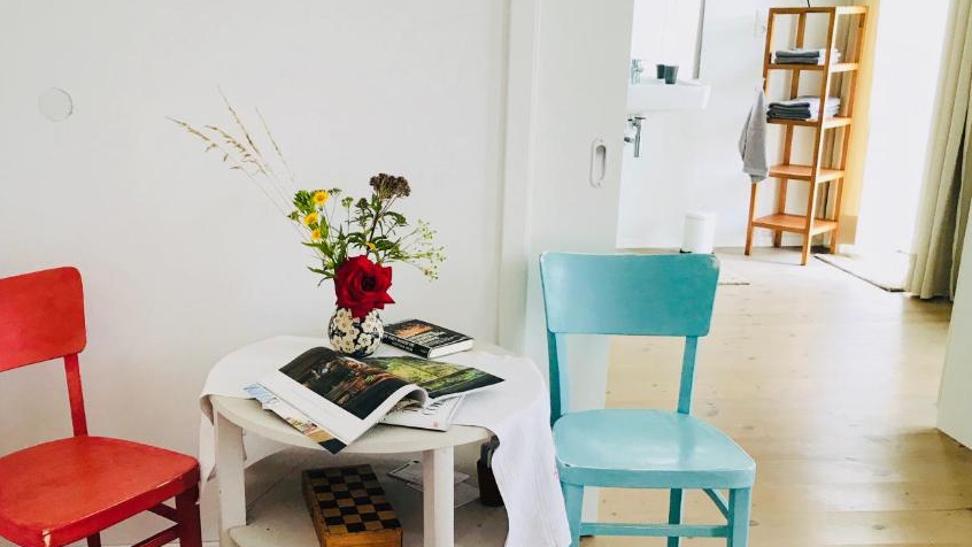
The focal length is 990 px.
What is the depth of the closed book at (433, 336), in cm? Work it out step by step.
Edges: (385, 325), (466, 351)
Real size ~ 18.7 cm
Apparent size = sqrt((466 - 385)**2 + (351 - 325)**2) = 85 px
Depth = focal length * real size / apparent size = 990 * 18.7 / 85 = 217.8 cm
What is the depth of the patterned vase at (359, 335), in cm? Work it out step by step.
Edges: (327, 333), (383, 333)
Real size ~ 11.8 cm
Apparent size = 383 - 327 = 56 px
Depth = focal length * real size / apparent size = 990 * 11.8 / 56 = 208.6 cm
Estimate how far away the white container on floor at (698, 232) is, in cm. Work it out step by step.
Edges: (698, 211), (698, 254)
Real size ~ 24.5 cm
Apparent size = 254 - 211 = 43 px
Depth = focal length * real size / apparent size = 990 * 24.5 / 43 = 564.1 cm
